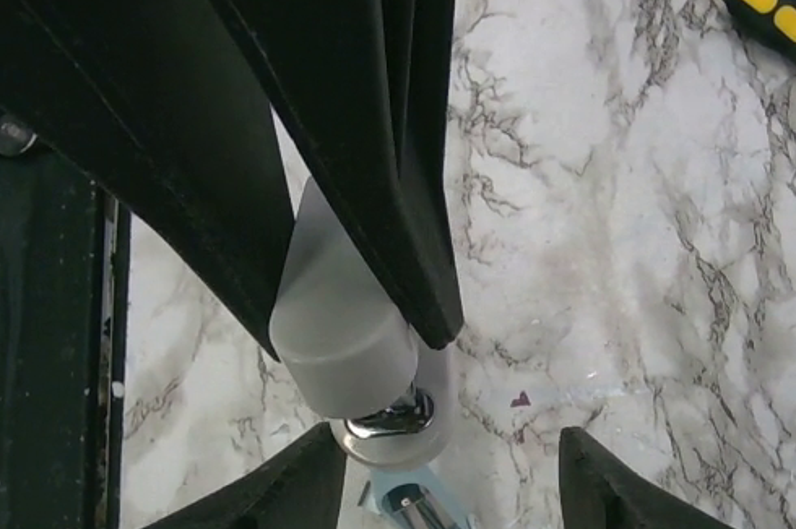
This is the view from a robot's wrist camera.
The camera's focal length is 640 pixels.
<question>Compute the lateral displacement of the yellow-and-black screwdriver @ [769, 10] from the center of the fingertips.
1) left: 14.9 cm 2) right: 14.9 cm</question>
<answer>2</answer>
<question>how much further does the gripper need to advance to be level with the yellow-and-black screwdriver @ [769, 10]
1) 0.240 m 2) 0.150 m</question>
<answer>1</answer>
